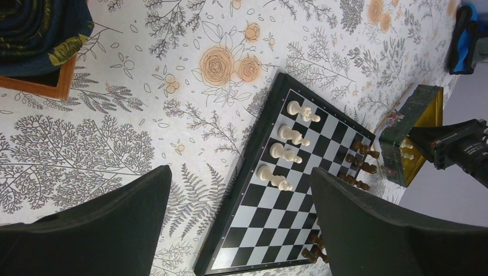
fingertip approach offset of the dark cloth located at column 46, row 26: 5.4 centimetres
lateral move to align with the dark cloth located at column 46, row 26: left 10.8 centimetres
